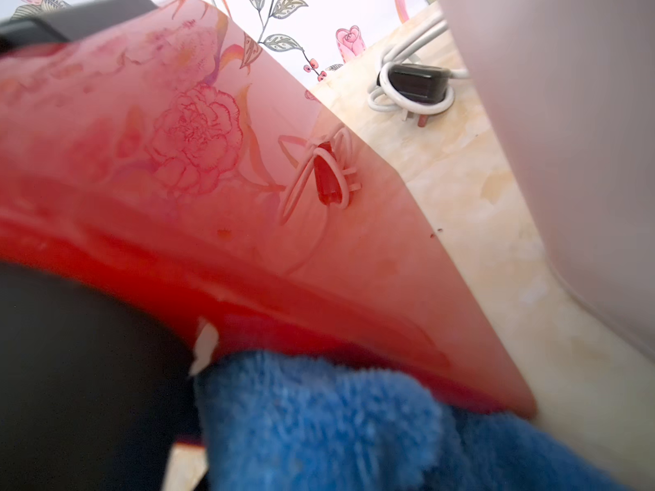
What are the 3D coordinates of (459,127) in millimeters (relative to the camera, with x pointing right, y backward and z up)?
(97, -212, 82)

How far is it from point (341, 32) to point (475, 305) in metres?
0.431

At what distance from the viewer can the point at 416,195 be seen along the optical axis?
0.211 meters

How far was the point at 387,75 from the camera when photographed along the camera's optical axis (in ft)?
0.764

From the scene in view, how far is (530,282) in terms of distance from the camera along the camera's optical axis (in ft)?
0.466

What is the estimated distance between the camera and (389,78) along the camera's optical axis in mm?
233

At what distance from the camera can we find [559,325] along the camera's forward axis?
129 millimetres

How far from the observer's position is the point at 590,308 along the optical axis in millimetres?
123

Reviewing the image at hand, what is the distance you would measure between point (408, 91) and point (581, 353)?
7.58 inches

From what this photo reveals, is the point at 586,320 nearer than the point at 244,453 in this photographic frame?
No

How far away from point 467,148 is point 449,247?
71 mm

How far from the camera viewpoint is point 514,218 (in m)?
0.159

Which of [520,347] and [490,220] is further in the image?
[490,220]

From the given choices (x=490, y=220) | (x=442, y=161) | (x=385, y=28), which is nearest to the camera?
(x=490, y=220)

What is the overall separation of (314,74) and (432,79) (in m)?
0.347

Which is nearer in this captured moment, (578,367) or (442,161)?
(578,367)

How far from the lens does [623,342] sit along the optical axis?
115 mm

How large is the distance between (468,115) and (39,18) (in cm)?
23.6

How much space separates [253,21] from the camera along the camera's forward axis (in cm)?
43.8

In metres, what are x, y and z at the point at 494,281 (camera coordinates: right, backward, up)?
(0.085, -0.152, -0.017)

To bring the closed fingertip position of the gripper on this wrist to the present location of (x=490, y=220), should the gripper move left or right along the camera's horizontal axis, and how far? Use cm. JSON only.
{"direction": "right", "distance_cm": 10.1}

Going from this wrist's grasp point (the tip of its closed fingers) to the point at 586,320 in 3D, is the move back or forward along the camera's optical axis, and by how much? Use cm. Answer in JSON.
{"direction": "forward", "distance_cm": 2.7}

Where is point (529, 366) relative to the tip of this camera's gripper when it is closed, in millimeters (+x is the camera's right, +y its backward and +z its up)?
(95, -33, -1)

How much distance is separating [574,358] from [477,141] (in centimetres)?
13.1

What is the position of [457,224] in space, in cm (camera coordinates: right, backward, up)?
(8.0, -17.9, 1.3)

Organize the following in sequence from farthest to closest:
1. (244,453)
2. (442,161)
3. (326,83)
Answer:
(326,83), (442,161), (244,453)

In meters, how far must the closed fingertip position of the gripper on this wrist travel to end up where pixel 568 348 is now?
0.111
